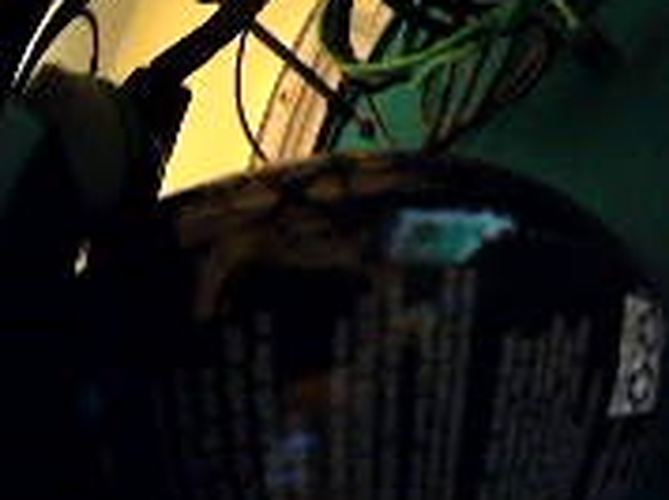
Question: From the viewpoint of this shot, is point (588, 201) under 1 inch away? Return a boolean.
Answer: False

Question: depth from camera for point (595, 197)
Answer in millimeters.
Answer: 80 millimeters

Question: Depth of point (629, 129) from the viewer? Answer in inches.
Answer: 2.6 inches

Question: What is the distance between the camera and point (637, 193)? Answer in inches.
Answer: 2.5 inches

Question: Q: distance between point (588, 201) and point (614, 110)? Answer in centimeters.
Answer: 4.1 centimeters

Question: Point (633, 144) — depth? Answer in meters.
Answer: 0.065 meters

